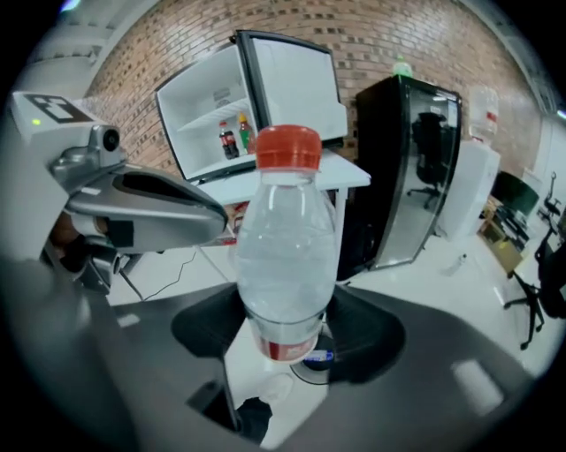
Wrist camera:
| the bottle seen at (x=285, y=248) depth value | 5.5 cm |
| direct distance point (x=259, y=207)–the bottle seen at (x=285, y=248) | 2.3 cm |
| point (x=267, y=187) z distance from camera | 6.1 cm |
